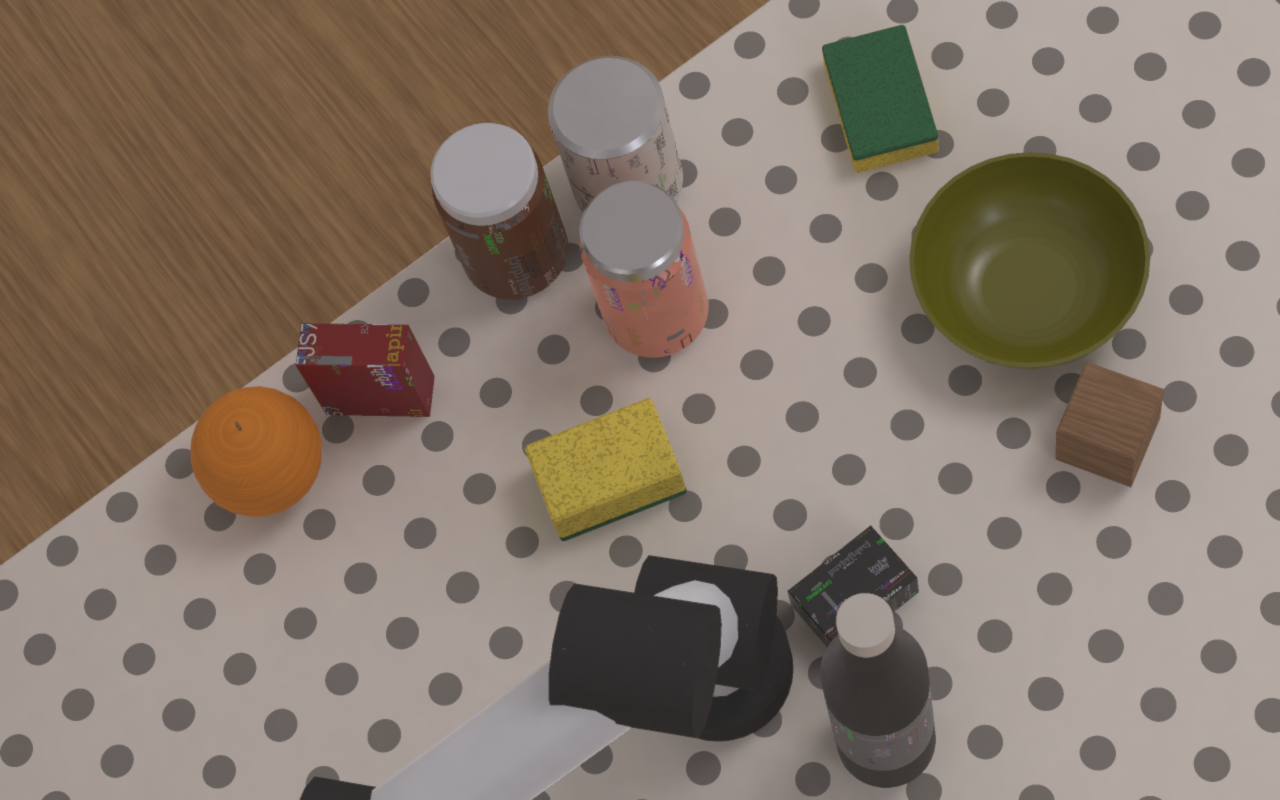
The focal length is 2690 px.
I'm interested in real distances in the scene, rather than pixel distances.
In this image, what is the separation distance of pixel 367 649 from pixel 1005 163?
1.667ft

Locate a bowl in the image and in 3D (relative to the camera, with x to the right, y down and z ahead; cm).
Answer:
(1029, 260), at (25.0, -9.0, 172.8)

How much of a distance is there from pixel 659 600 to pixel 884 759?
250 mm

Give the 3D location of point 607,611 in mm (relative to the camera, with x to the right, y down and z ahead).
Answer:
(-16, 107, 1357)

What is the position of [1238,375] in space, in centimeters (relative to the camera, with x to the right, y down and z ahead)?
(37.4, -1.5, 168.4)

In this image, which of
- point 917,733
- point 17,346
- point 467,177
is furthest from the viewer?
point 17,346

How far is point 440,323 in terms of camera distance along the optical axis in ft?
5.81

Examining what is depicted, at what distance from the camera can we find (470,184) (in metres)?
1.67

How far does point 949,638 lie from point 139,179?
4.892 feet

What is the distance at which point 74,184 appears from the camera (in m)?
2.90

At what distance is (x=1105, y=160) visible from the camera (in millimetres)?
1753

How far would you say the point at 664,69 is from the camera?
9.365 ft

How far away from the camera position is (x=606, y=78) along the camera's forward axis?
1699 millimetres

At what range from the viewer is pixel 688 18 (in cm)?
287.5

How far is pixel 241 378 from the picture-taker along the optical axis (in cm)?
277.9

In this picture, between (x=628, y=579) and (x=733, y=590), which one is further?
(x=628, y=579)

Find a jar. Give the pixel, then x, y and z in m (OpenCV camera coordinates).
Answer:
(499, 211), at (-0.087, -0.116, 1.660)

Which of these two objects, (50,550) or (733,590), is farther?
(50,550)

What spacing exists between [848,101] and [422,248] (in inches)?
43.49
